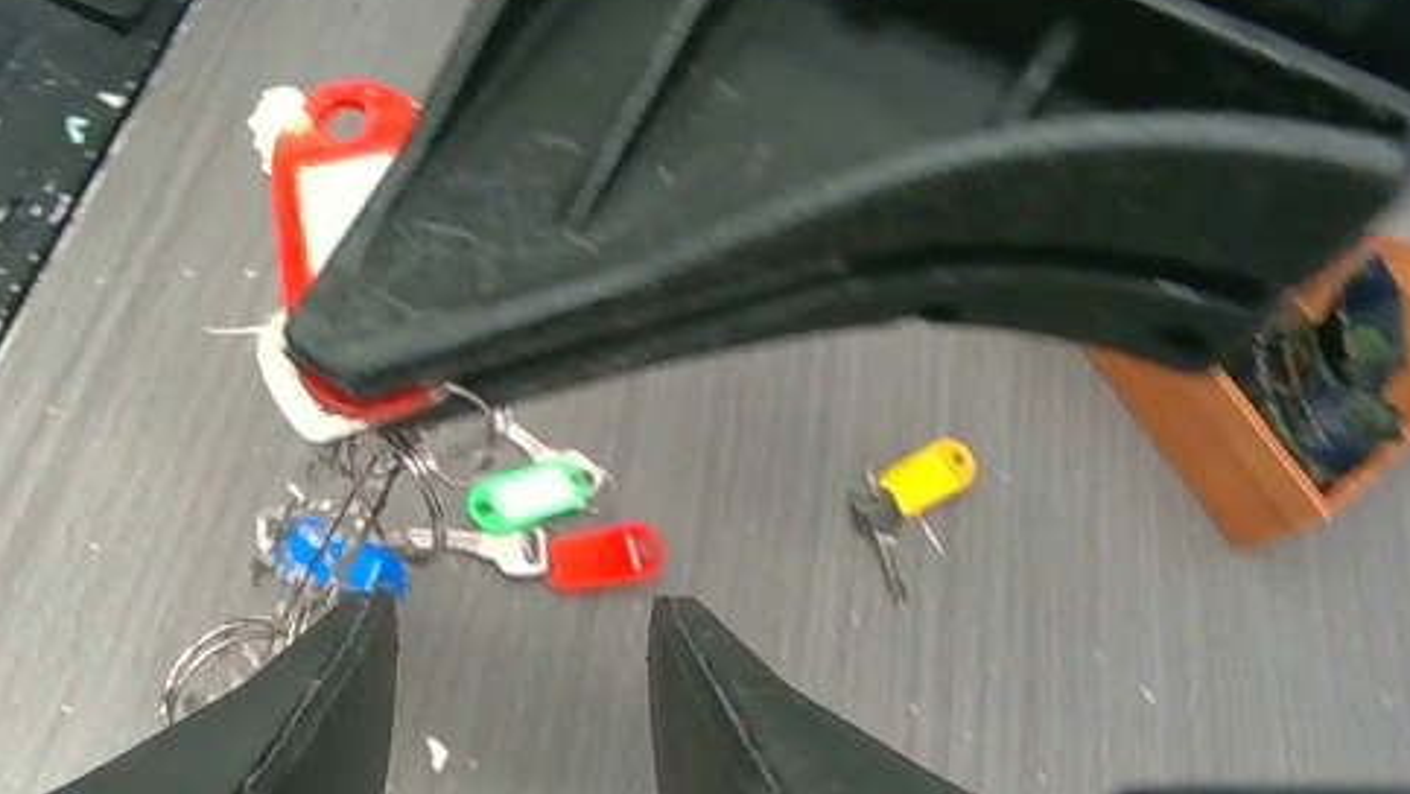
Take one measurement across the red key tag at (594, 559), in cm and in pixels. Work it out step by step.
Actual size ≈ 4.6 cm
Opposite edges: (548, 567), (663, 548)
Size in pixels = √((663 - 548)² + (567 - 548)²) = 117 px
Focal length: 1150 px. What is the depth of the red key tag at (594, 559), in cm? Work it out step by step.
Depth = focal length × actual size / size in pixels = 1150 × 4.6 / 117 = 45.2 cm
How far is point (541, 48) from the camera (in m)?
0.145
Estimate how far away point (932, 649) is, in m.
0.477
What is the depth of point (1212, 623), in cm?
53.1
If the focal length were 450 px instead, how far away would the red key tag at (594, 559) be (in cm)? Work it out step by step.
Depth = focal length × actual size / size in pixels = 450 × 4.6 / 117 = 17.7 cm
